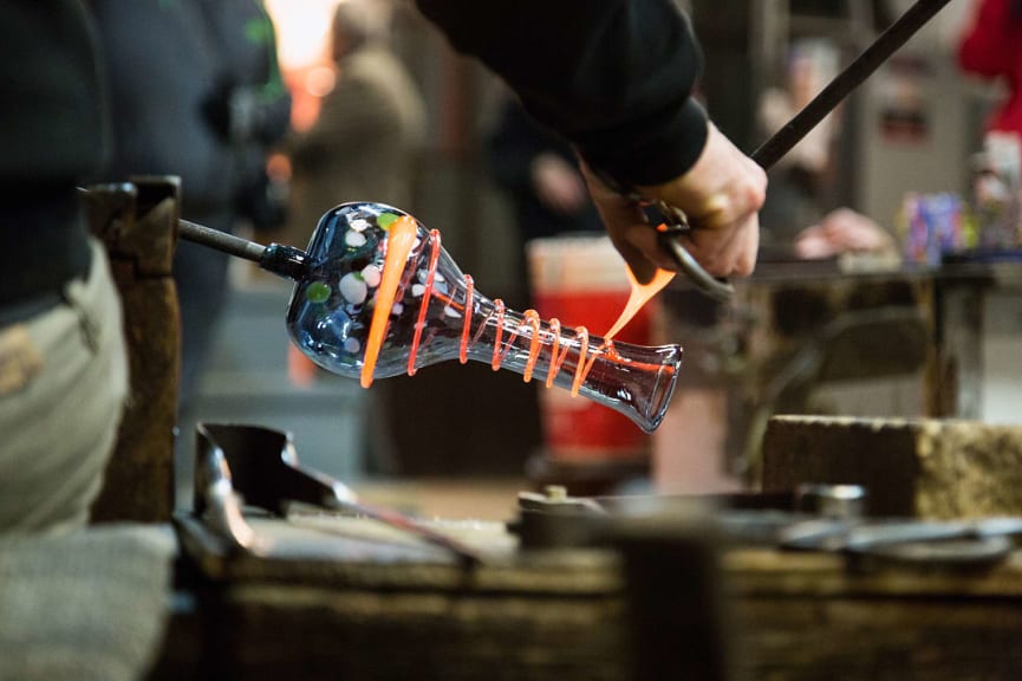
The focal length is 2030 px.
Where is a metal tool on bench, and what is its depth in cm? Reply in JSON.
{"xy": [277, 487], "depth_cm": 135.0}
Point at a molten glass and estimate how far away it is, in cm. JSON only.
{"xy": [443, 317], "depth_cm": 126.7}
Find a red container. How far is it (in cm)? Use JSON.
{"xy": [593, 307], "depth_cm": 341.0}
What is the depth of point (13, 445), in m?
1.06
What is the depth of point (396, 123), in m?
4.44
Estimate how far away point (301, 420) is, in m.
3.99
